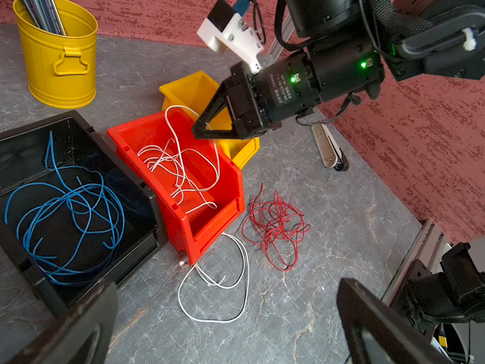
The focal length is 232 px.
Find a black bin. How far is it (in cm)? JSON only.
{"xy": [7, 141], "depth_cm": 22.8}
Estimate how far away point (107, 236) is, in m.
0.28
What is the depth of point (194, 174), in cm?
39.0
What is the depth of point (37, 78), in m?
0.33
